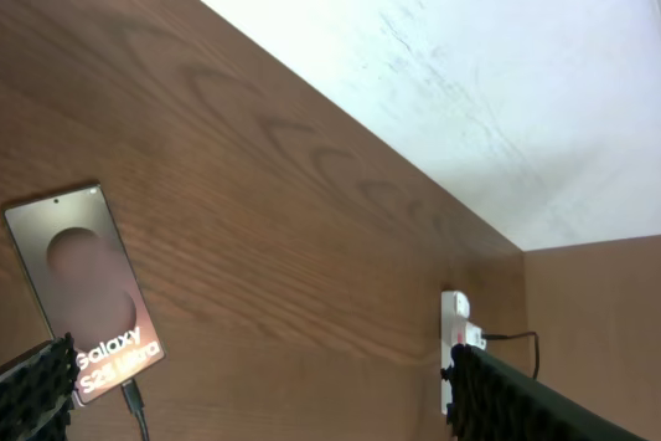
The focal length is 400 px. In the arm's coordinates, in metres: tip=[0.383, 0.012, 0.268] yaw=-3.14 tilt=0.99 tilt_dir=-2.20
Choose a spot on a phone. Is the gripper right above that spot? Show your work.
Phone: pixel (61, 225)
Where the gripper would land: (17, 345)
Offset right in the image ≈ 0.014 m
Offset up in the image ≈ 0.092 m
Image right, in the arm's axes = (cos(yaw), sin(yaw)) = (cos(-3.14), sin(-3.14)) = (-1.000, -0.002)
Image up, in the arm's axes = (-sin(yaw), cos(yaw)) = (0.002, -1.000)
Move = offset right × image right + offset up × image up = 0.014 × (-1.000, -0.002) + 0.092 × (0.002, -1.000) = (-0.014, -0.092) m
Goal = tip + move = (0.383, 0.012) + (-0.014, -0.092) = (0.369, -0.080) m
Length of the move = √((-0.014)² + (-0.092)²) = 0.093 m
Lined up (within 0.02 m)? 0.093 ≥ 0.02, so no
